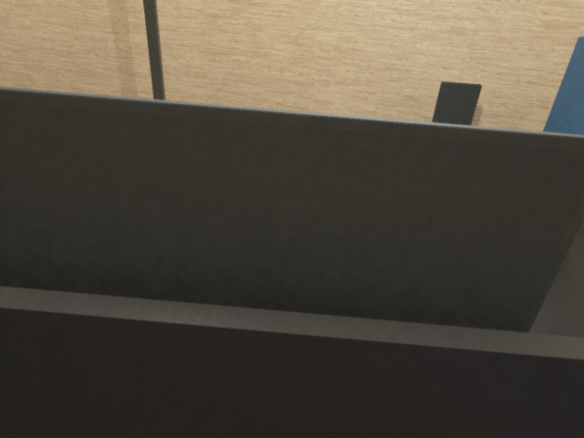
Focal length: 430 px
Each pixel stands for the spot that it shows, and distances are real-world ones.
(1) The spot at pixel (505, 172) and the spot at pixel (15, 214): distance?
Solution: 0.430 m
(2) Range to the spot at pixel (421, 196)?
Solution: 0.356 m
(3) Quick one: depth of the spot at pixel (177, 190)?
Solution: 0.371 m
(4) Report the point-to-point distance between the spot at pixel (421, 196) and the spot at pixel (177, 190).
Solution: 0.207 m
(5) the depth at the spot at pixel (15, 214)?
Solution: 0.398 m
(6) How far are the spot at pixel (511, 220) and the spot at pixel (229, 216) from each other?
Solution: 0.241 m
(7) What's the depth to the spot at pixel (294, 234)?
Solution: 0.385 m
